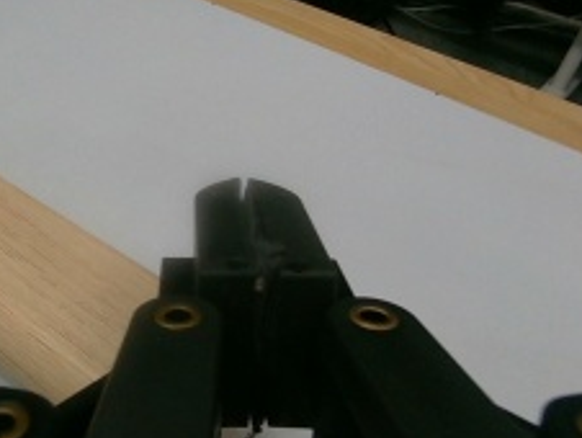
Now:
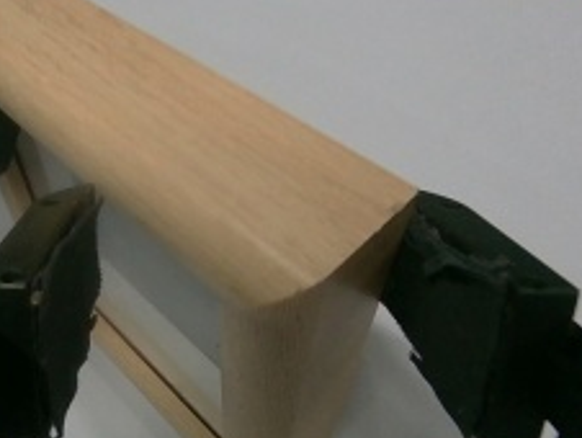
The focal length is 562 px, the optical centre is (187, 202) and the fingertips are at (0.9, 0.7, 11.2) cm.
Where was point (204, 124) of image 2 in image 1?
[72, 286]
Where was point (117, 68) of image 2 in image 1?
out of view
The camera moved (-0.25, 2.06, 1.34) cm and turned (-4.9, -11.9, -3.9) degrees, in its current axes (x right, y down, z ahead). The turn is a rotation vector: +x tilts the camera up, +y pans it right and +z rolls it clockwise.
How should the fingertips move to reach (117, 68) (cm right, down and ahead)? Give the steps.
Same point in image 1: out of view, so can't triangulate
Estimated depth ≈ 10.8 cm
Right of the camera = (x − centre x) × depth ÷ focal length = (117 − 187) × 10.8 ÷ 562 = -1.3 cm
Down from the camera = (y − centre y) × depth ÷ focal length = (68 − 202) × 10.8 ÷ 562 = -2.6 cm
From the fingertips = (right, down, depth) − fingertips = (-1.3, -2.6, 10.8) − (0.9, 0.7, 11.2) = (-2.2, -3.3, -0.4) cm
Would the fingertips close on that exact spot? no
